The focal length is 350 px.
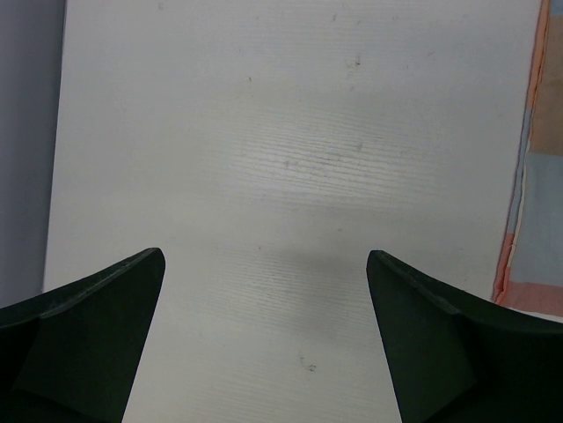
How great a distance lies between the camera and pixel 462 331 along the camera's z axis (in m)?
0.073

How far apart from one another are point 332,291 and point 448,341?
0.759 feet

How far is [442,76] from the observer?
0.281m

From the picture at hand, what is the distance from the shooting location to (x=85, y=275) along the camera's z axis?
34.8 centimetres

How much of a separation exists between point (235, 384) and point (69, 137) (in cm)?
29.4

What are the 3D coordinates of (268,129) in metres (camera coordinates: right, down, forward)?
(-0.008, -0.078, 0.309)

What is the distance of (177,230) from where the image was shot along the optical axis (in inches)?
12.95

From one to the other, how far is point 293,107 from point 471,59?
0.150m

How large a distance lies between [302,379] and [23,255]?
31.7 centimetres

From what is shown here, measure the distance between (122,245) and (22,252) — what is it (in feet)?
0.393

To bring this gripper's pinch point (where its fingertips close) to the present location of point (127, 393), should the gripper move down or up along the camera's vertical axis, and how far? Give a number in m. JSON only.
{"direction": "down", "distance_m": 0.043}

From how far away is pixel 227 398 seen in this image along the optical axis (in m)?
0.330

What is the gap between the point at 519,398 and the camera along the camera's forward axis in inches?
2.37

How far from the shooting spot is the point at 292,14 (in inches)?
11.79

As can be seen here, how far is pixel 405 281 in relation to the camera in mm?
105

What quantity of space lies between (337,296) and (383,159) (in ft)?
0.416

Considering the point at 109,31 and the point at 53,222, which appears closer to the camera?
the point at 109,31

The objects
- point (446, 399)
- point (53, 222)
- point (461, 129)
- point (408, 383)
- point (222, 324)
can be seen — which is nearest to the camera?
point (446, 399)

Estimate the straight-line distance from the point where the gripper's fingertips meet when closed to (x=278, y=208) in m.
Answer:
0.164

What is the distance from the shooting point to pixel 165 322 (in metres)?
0.336

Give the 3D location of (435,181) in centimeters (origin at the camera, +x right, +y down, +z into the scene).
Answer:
(13.3, -3.0, 28.7)

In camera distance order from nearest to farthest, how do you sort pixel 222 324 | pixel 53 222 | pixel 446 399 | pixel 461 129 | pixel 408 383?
pixel 446 399
pixel 408 383
pixel 461 129
pixel 222 324
pixel 53 222

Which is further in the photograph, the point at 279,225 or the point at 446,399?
the point at 279,225

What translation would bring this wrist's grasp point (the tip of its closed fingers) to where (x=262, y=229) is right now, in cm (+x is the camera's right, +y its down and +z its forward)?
(-0.8, -0.6, 16.6)

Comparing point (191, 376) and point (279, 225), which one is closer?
point (279, 225)

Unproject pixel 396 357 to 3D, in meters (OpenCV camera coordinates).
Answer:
(0.039, 0.046, 0.113)

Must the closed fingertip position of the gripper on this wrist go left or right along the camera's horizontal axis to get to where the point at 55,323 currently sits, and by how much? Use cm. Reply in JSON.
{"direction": "left", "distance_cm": 4.5}
